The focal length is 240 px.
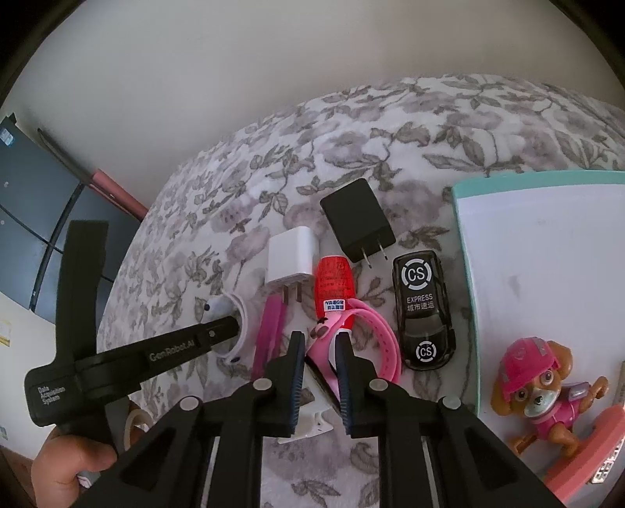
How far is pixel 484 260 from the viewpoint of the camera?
0.127 meters

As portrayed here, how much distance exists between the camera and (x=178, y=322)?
10.34 inches

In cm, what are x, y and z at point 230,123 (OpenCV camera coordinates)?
(-22.3, -39.1, 50.0)

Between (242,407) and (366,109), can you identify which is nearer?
(242,407)

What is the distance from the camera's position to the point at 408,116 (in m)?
0.221

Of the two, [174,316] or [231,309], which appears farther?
[174,316]

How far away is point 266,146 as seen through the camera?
1.152ft

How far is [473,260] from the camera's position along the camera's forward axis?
5.16 inches

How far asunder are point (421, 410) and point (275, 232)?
20.9 centimetres

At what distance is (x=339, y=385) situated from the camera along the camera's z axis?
3.42 inches

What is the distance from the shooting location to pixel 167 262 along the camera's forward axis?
34.2cm

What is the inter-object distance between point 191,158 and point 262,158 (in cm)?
47.1

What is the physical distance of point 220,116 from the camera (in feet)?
1.590

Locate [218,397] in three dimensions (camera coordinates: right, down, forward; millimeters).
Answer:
(-89, 111, 185)

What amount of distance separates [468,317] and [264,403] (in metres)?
0.122

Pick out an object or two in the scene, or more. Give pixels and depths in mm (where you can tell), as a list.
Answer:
- teal-rimmed tray (465, 250): 110 mm
- white charger (291, 258): 176 mm
- red tube (335, 282): 157 mm
- pink smartwatch (332, 333)

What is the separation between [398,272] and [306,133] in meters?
0.275

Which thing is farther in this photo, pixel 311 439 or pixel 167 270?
pixel 167 270
